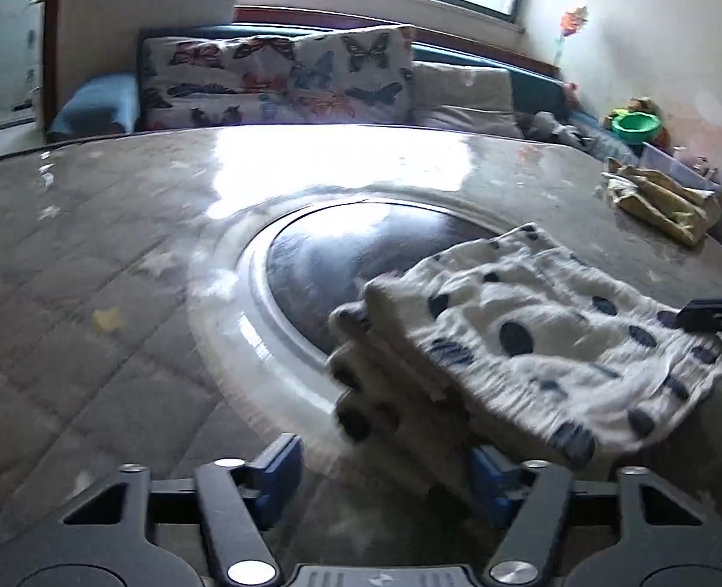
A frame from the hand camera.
### Kindly provide the distance between the green bowl at (x=636, y=124) and the dark round inset at (x=333, y=254). Report lengths in cm.
roughly 229.7 centimeters

### Are the camera and the point at (x=501, y=517) separated by more than 16 centimeters?
no

### Work out which of the green bowl at (x=636, y=124) and the dark round inset at (x=333, y=254) is closer to the camera.
I'd say the dark round inset.

### Which is the far one, the point at (x=56, y=72) or the point at (x=703, y=93)?
The point at (x=703, y=93) is further away.

### Measure the point at (x=624, y=424) to the point at (x=322, y=524), straight line. Report lengths in cm.
It's about 13.1 centimeters.

### which one closer to camera, the point at (x=238, y=327) or the point at (x=299, y=190)?
The closer one is the point at (x=238, y=327).

### Distance between the point at (x=299, y=190) and the point at (x=56, y=72) please
Report lengths in cm.
182.9 centimeters or so.

### Guess how far the point at (x=322, y=524) is from the lens. Report lengths in cm.
Looks like 15.2 centimeters.

